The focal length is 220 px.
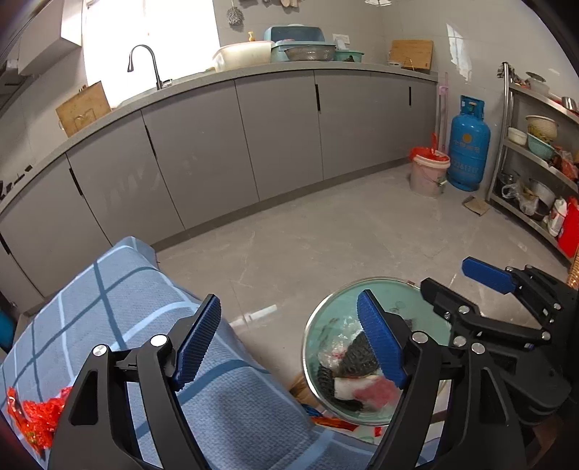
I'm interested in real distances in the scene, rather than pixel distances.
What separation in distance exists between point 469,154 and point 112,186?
2.03 meters

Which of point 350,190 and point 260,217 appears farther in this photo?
point 350,190

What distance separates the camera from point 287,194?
1252 millimetres

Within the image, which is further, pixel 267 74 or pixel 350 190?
pixel 350 190

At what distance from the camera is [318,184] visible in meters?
1.31

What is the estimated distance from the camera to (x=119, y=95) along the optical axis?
910 mm

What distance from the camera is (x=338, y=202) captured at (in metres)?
1.24

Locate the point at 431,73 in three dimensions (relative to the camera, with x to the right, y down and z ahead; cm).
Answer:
(117.9, -134.0, 115.9)

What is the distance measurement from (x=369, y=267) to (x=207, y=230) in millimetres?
837

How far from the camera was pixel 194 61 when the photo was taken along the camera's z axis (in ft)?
3.37

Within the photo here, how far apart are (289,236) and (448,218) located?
2.957 feet

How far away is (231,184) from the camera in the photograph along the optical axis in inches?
41.94

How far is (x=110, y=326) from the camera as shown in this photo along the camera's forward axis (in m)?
0.20

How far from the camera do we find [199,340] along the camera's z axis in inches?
3.40

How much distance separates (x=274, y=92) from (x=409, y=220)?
3.038ft

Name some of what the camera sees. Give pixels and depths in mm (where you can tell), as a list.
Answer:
- metal shelf rack (536,163)
- blue checked cloth (144,297): 234 mm
- red crinkled wrapper (32,419)

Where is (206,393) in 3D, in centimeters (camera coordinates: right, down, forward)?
(-6.6, 12.9, 14.3)

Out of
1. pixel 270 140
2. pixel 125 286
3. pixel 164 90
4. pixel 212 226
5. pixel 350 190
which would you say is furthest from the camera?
pixel 350 190
